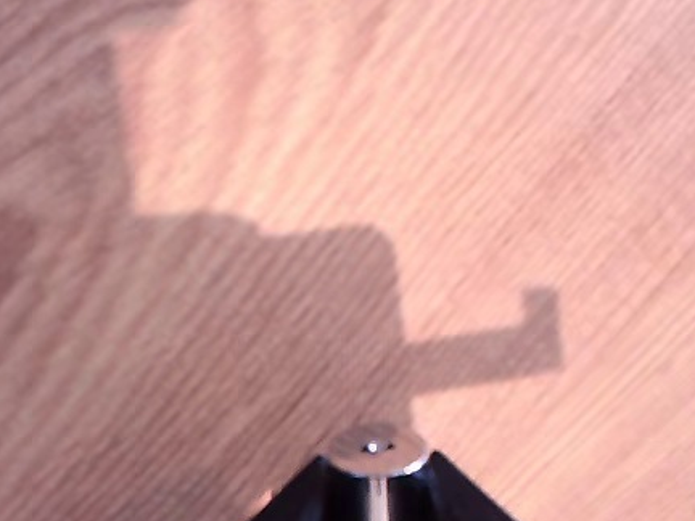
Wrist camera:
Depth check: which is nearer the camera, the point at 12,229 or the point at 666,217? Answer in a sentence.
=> Of the point at 666,217 and the point at 12,229, the one nearer the lens is the point at 12,229.
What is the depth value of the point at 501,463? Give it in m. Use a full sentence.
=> The distance from the camera to the point at 501,463 comes out to 0.16 m.
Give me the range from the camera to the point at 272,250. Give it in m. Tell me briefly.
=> The camera depth at the point at 272,250 is 0.15 m.
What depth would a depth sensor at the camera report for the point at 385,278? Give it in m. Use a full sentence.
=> The distance from the camera to the point at 385,278 comes out to 0.15 m.
